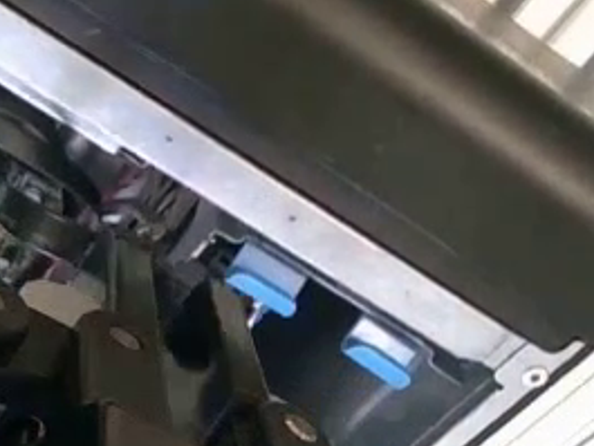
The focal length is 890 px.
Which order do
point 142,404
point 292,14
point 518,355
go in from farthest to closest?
point 518,355 > point 292,14 > point 142,404

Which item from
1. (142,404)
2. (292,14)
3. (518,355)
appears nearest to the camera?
(142,404)

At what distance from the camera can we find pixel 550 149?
17.4 cm

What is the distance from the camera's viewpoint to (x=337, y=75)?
163mm

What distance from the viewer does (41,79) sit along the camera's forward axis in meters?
0.162

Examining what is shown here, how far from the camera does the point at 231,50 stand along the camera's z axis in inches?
6.30

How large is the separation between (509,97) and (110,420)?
0.104 m

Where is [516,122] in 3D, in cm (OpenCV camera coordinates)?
(3.9, -1.8, 17.2)

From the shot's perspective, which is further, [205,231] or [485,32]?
[205,231]

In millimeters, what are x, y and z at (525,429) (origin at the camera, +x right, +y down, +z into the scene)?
(99, 91, 403)

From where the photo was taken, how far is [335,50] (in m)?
0.162

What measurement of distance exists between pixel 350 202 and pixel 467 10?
0.042m

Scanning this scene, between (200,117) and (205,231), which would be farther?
(205,231)

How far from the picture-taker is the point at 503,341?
0.616 ft

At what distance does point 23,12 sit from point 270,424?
8.7 cm

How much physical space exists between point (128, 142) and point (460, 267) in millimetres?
68

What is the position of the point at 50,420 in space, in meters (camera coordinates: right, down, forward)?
(-0.031, 0.025, 0.109)

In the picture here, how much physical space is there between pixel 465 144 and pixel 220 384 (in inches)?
2.54

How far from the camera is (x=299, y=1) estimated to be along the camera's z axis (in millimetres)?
159

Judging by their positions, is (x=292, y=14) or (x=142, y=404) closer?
(x=142, y=404)

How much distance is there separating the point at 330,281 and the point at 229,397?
0.217 ft

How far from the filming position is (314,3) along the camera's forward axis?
16.0 centimetres

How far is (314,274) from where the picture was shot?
19.6 cm
